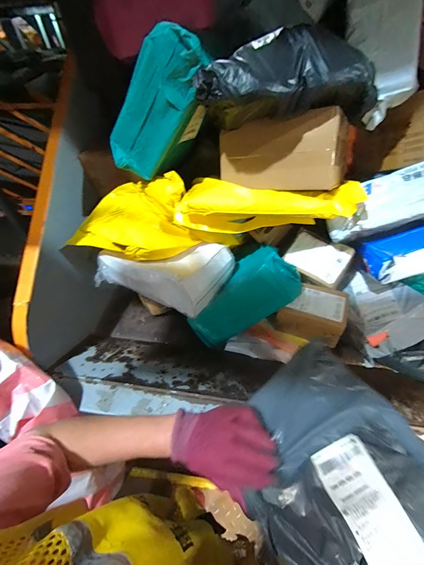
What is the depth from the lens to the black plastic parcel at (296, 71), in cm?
41.5
